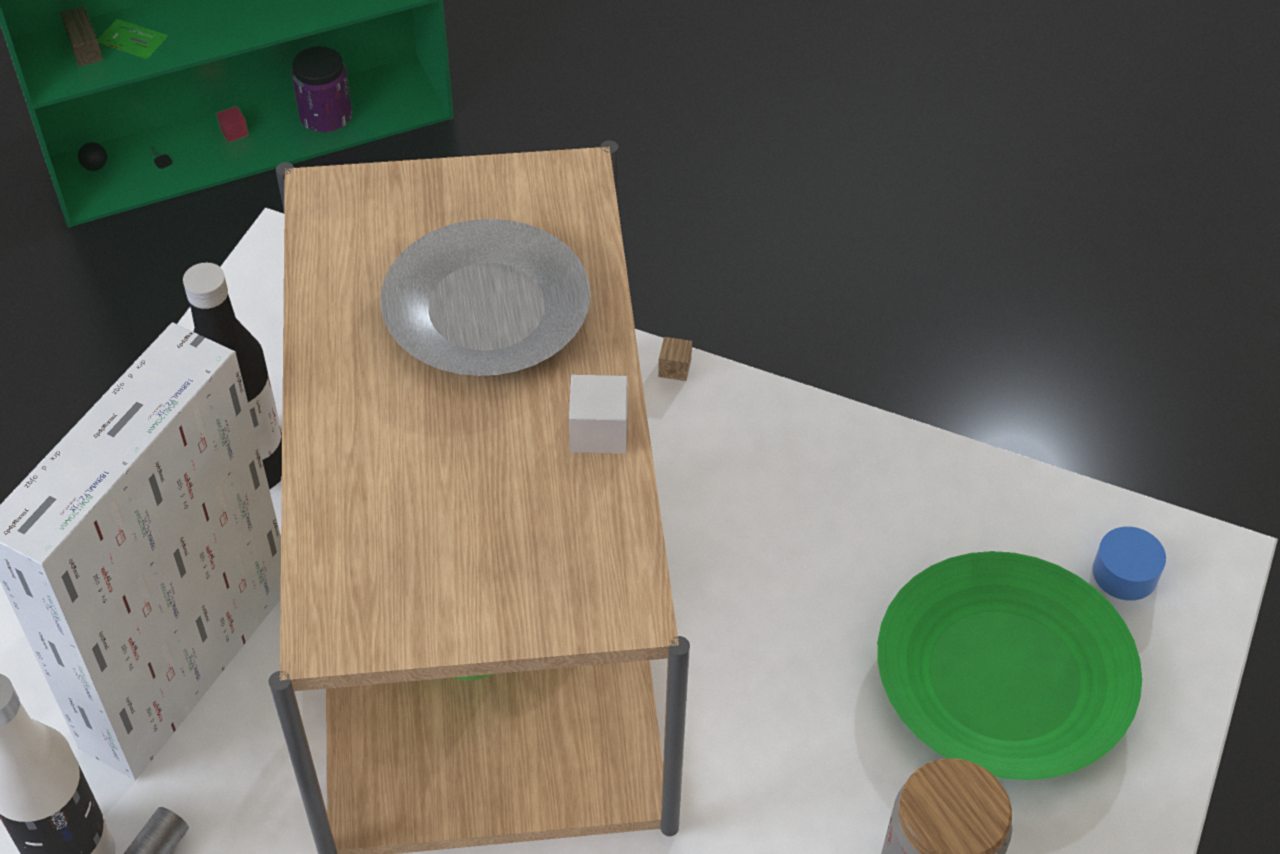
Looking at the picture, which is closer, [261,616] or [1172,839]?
[1172,839]

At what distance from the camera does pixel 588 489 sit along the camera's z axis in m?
1.241

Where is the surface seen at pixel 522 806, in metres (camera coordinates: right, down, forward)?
(-0.085, 0.274, 1.363)

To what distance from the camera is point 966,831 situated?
123.6 centimetres

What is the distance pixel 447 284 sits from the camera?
1345 mm

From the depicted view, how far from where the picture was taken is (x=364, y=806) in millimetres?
1362

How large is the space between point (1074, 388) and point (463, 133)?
100.3cm

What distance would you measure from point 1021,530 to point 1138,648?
0.135 metres

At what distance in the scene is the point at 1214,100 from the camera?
9.731 ft

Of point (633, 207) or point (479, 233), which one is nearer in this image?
point (479, 233)

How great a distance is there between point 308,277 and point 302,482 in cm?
18.2

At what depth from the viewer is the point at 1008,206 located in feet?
9.250

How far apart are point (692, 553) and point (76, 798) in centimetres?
51.2

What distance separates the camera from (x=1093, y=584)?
4.929ft

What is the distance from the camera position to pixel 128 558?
4.106 feet

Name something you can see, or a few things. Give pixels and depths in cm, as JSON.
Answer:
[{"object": "cube", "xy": [675, 358], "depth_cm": 160.9}, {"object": "plate", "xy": [485, 297], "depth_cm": 133.8}]

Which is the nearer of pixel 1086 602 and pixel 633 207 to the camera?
pixel 1086 602

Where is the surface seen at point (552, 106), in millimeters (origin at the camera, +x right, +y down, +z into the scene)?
(-136, -499, 2942)
